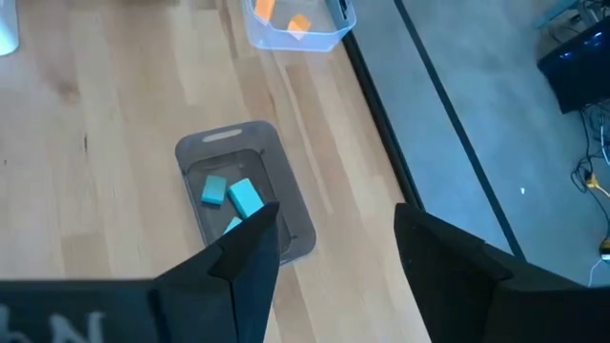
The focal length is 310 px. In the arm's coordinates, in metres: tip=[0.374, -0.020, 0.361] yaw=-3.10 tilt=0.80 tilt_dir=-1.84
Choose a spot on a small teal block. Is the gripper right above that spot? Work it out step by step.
Small teal block: pixel (244, 196)
Spot straight below the gripper: (233, 277)
Gap right in the picture ≈ 0.003 m
Gap up in the picture ≈ 0.110 m
Picture right, in the arm's axes = (cos(yaw), sin(yaw)) = (cos(-3.10), sin(-3.10)) = (-0.999, -0.042)
Picture up, in the arm's axes = (-sin(yaw), cos(yaw)) = (0.042, -0.999)
Move = gap right × picture right + gap up × picture up = 0.003 × (-0.999, -0.042) + 0.110 × (0.042, -0.999) = (0.002, -0.110) m
Target = tip + move = (0.374, -0.020) + (0.002, -0.110) = (0.376, -0.130) m
Distance to move = √(0.002² + (-0.110)²) = 0.110 m
Lined up (within 0.02 m)? 0.110 ≥ 0.02, so no
